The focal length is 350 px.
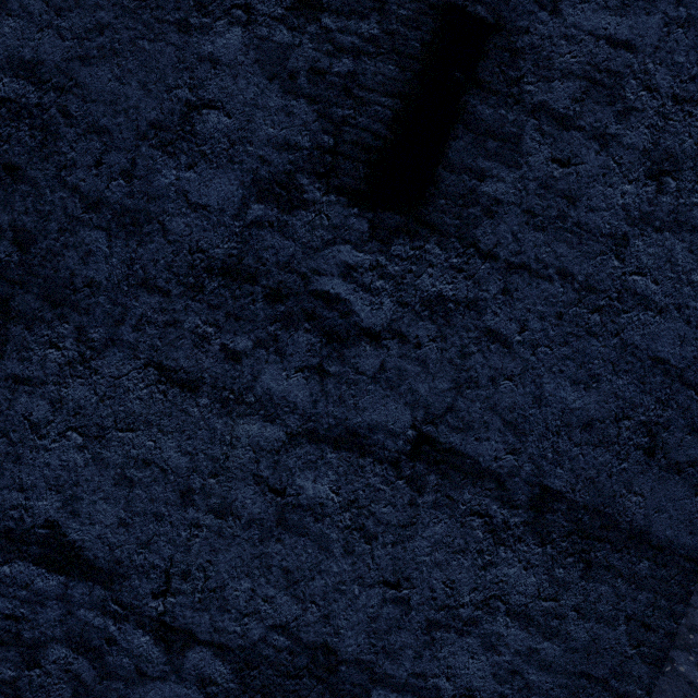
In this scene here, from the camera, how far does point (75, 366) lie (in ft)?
4.53

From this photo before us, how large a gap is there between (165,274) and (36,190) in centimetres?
61

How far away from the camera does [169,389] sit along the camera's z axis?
54.3 inches

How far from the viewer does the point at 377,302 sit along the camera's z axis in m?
1.37

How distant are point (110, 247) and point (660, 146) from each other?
7.17ft

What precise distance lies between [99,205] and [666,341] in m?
2.29

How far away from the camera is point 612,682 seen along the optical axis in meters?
1.37

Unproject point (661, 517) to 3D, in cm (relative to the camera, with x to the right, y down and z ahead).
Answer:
(122, 66, 136)

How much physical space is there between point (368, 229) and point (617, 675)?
200 centimetres

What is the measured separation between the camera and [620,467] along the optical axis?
136 cm

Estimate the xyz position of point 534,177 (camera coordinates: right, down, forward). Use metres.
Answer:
(0.73, -0.67, 1.36)

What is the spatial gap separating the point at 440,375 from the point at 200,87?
58.0 inches

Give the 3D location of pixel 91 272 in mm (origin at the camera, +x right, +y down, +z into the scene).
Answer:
(-1020, -304, 1380)

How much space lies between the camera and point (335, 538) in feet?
4.51

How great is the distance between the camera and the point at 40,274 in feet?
4.53

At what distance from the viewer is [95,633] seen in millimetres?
1386

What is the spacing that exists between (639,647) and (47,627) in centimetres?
234

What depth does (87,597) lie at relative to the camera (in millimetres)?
1385
